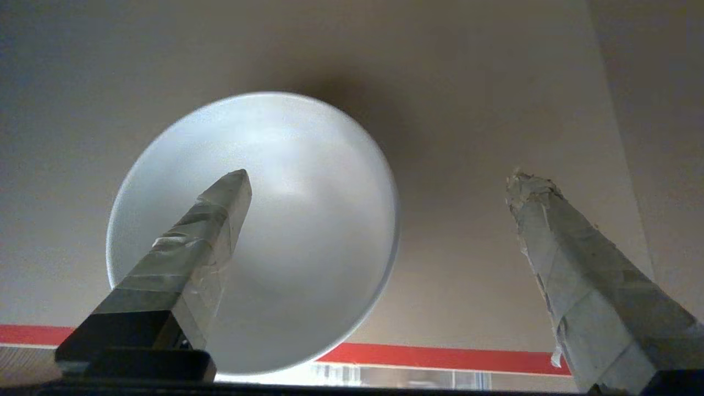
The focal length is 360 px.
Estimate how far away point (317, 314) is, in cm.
15.1
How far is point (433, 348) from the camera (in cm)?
17.7
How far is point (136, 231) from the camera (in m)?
0.15
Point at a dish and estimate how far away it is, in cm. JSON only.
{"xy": [286, 219], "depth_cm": 18.9}
